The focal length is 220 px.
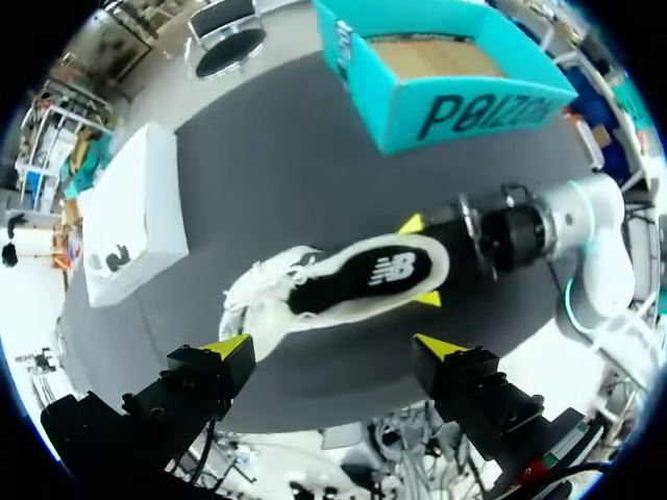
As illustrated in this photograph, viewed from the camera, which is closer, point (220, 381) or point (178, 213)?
point (220, 381)

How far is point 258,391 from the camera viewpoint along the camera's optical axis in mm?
325

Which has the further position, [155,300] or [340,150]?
[155,300]

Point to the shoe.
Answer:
(344,286)

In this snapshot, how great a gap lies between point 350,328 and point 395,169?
9.56 inches

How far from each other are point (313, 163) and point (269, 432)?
1.681ft

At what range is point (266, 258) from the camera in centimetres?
32.1

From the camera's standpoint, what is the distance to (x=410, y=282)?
0.255m

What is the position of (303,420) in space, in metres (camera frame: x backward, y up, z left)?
(-0.316, -0.300, 0.056)

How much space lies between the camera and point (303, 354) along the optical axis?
314 millimetres

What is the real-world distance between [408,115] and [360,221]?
0.520ft

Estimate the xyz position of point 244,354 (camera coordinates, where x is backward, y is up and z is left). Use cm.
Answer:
(-9.3, -4.8, 4.4)

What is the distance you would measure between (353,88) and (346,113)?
0.053m

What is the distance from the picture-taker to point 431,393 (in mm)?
74

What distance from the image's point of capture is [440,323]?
0.290 m

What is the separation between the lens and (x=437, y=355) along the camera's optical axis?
7.6cm

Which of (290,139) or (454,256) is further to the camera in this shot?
(290,139)

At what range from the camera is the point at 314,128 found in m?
0.315
